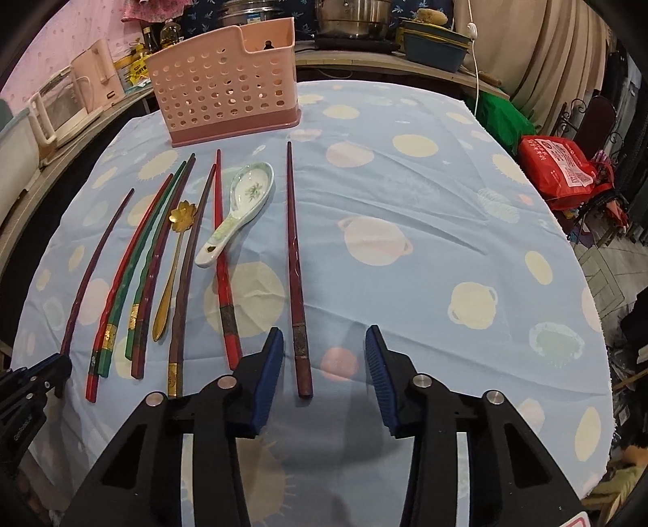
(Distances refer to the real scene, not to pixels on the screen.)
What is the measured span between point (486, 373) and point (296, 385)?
11.0cm

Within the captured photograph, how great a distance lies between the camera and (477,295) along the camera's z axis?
14.5 cm

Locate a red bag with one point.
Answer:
(563, 170)

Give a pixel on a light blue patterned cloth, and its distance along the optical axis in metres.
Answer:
[425, 194], 0.195 metres

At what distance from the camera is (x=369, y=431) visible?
106mm

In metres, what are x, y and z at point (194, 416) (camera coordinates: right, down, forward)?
(-0.043, 0.047, 0.064)

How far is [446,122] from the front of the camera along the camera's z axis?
292mm

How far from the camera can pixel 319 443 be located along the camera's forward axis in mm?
104

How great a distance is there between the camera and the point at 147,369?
0.121 metres

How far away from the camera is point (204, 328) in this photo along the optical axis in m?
0.137

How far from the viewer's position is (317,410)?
11.3 cm

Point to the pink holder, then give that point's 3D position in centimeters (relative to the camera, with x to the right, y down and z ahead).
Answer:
(222, 81), at (-11.7, -21.7, 20.6)

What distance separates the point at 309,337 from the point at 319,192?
119 millimetres

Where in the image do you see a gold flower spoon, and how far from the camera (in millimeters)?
(172,267), 162 millimeters

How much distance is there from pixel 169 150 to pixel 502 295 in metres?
0.407

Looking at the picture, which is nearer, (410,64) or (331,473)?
(331,473)

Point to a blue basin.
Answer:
(435, 44)

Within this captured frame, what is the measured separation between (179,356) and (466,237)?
0.702 ft

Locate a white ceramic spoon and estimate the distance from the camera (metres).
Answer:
(239,206), 0.185 metres

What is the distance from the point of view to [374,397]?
11.6 centimetres

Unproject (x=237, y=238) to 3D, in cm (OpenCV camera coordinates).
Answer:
(-6.4, -2.5, 17.3)

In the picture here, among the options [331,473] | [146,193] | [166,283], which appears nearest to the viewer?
[331,473]

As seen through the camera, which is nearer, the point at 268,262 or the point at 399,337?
the point at 399,337
